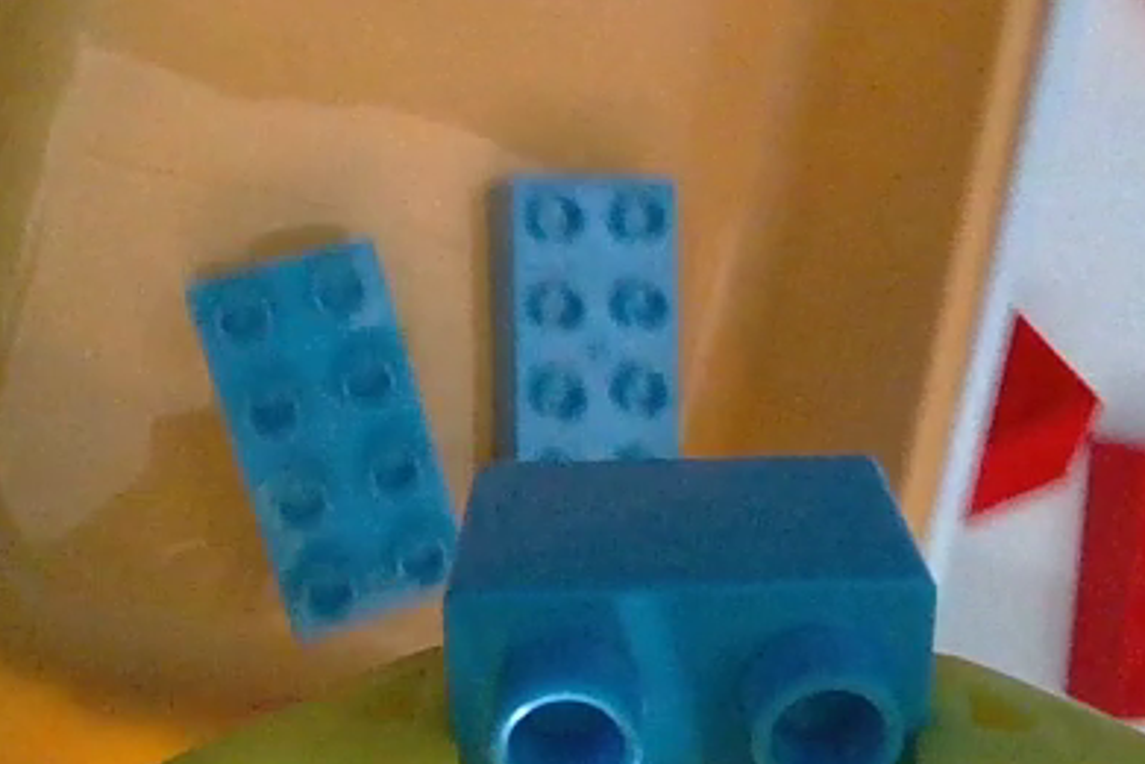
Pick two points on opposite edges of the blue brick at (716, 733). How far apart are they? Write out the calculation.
Physical size ≈ 3.0 cm
Edges: (456, 733), (911, 733)
Apparent size = 911 - 456 = 455 px
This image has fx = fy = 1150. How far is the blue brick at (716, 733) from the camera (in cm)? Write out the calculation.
Depth = focal length * physical size / apparent size = 1150 * 3.0 / 455 = 7.6 cm
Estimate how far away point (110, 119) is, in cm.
19.7
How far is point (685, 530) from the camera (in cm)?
7.8
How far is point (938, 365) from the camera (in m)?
0.18
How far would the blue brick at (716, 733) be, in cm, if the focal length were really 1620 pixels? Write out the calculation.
Depth = focal length * physical size / apparent size = 1620 * 3.0 / 455 = 10.7 cm
